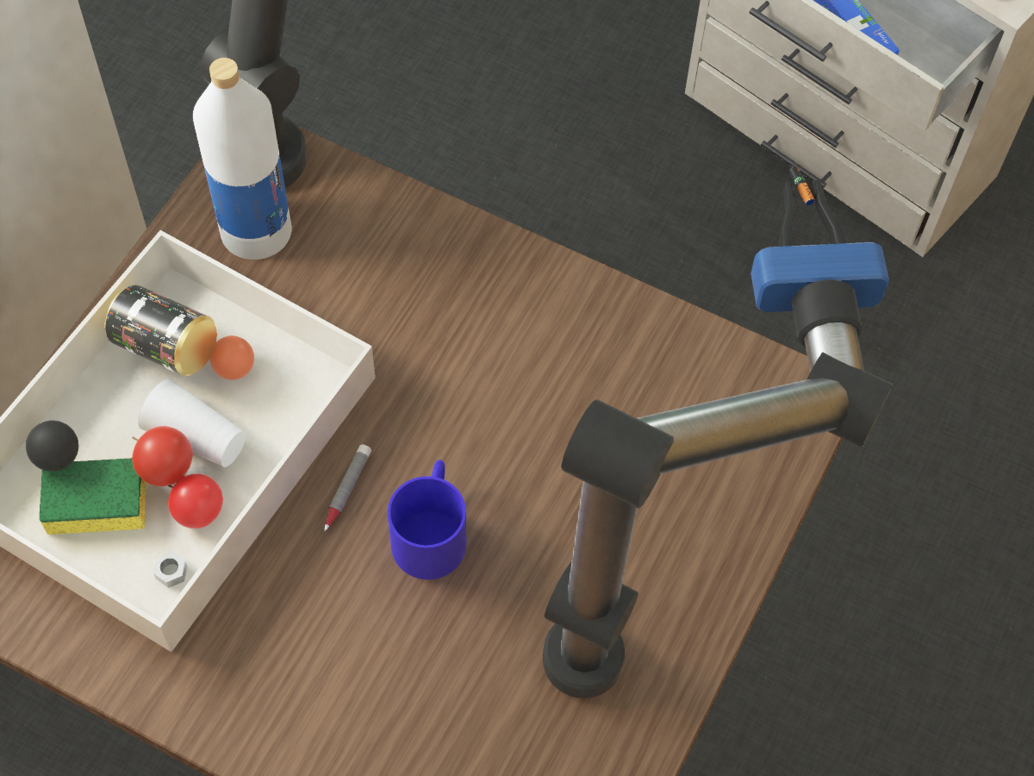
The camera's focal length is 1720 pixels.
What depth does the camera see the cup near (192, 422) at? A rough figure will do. about 1.9m
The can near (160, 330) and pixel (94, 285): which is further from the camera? pixel (94, 285)
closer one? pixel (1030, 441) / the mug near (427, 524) the mug near (427, 524)
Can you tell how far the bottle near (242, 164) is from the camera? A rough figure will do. about 1.9m
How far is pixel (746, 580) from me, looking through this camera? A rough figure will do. about 1.9m
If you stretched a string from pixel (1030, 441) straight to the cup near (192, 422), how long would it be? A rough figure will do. about 1.7m
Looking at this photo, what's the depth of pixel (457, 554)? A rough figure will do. about 1.9m
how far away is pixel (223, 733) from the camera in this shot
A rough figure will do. about 1.8m
